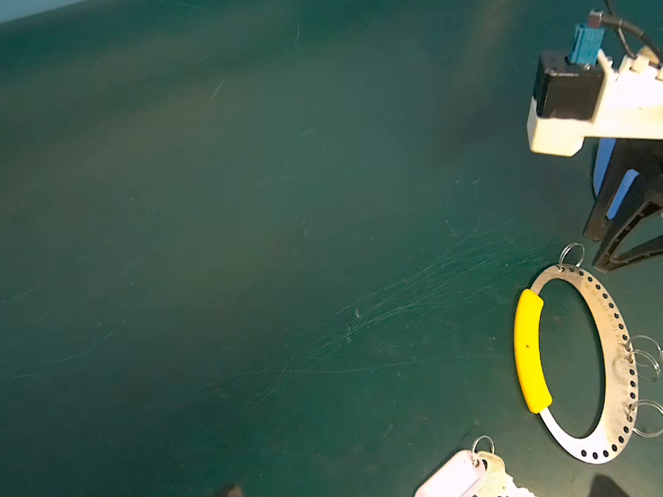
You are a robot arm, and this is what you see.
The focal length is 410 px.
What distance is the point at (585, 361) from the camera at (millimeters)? approximately 265 millimeters
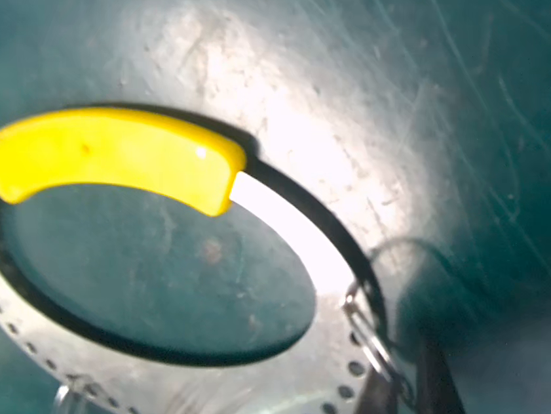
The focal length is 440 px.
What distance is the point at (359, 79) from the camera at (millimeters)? approximately 77 millimeters
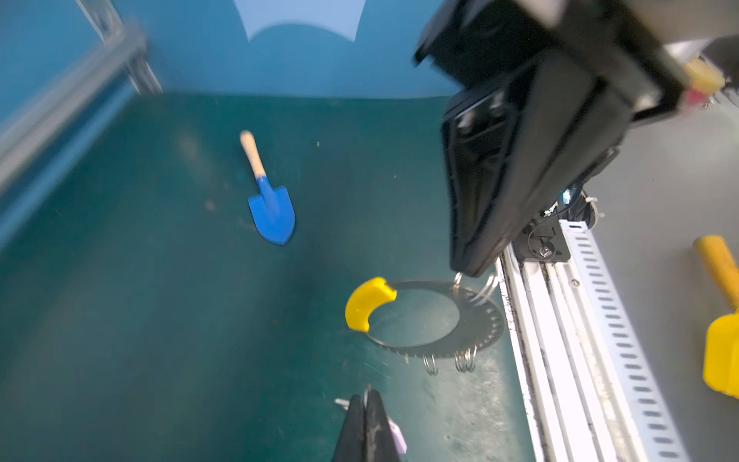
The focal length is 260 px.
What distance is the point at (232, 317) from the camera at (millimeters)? approximately 320 millimeters
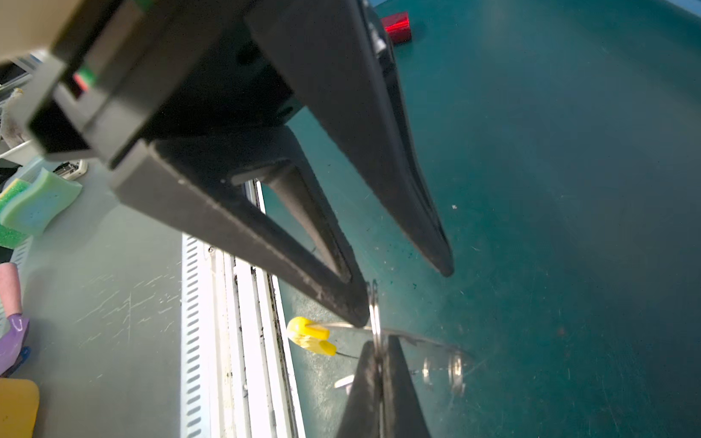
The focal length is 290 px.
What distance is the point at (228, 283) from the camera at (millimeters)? approximately 438 millimeters
